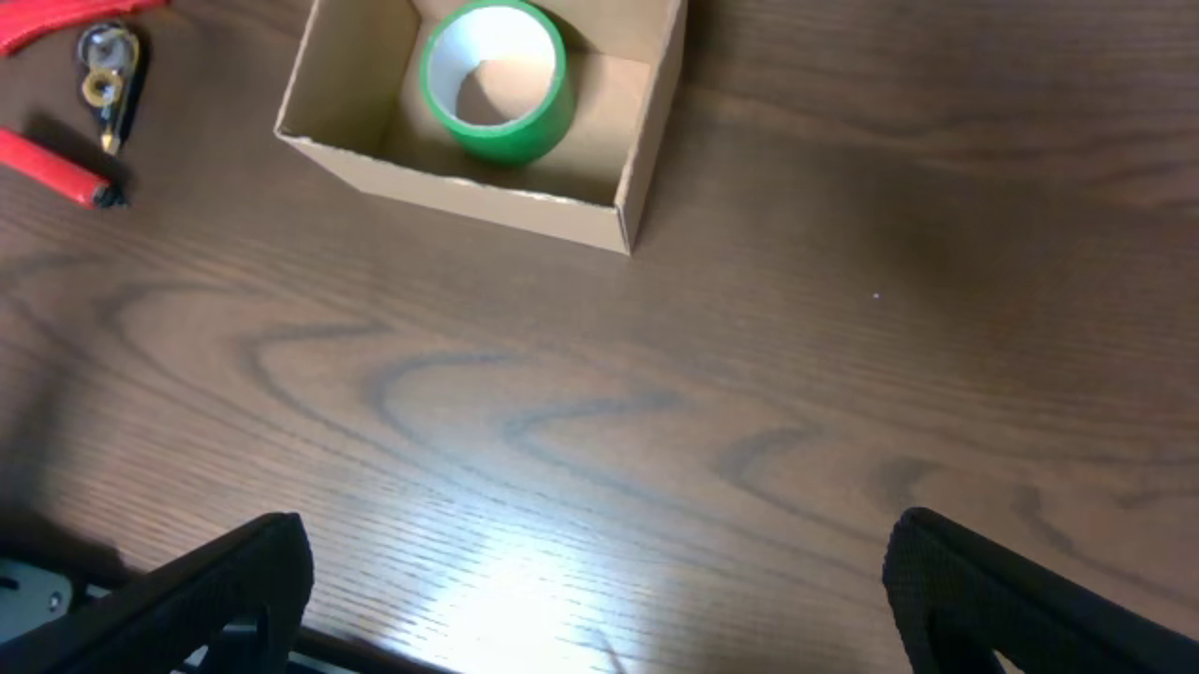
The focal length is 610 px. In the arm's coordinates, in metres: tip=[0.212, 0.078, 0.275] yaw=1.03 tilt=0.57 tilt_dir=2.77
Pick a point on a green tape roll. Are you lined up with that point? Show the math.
Green tape roll: at (521, 139)
Spot straight below the gripper: (644, 451)
Gap right in the picture ≈ -0.073 m
Gap up in the picture ≈ 0.188 m
Picture right, in the arm's axes = (cos(yaw), sin(yaw)) = (cos(1.03), sin(1.03)) = (0.515, 0.857)
Picture up, in the arm's axes = (-sin(yaw), cos(yaw)) = (-0.857, 0.515)
Move = gap right × picture right + gap up × picture up = -0.073 × (0.515, 0.857) + 0.188 × (-0.857, 0.515) = (-0.199, 0.034) m
New position = tip + move = (0.212, 0.078) + (-0.199, 0.034) = (0.013, 0.112) m
Distance to move = √((-0.199)² + 0.034²) = 0.202 m
Lined up (within 0.02 m)? 0.202 ≥ 0.02, so no
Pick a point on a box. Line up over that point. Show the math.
Box: at (356, 118)
Spot straight below the gripper: (644, 451)
Gap right in the picture ≈ -0.179 m
Gap up in the picture ≈ 0.204 m
Picture right, in the arm's axes = (cos(yaw), sin(yaw)) = (cos(1.03), sin(1.03)) = (0.515, 0.857)
Picture up, in the arm's axes = (-sin(yaw), cos(yaw)) = (-0.857, 0.515)
Move = gap right × picture right + gap up × picture up = -0.179 × (0.515, 0.857) + 0.204 × (-0.857, 0.515) = (-0.267, -0.048) m
New position = tip + move = (0.212, 0.078) + (-0.267, -0.048) = (-0.055, 0.030) m
Distance to move = √((-0.267)² + (-0.048)²) = 0.271 m
Lined up before moving (within 0.02 m)? 0.271 ≥ 0.02, so no
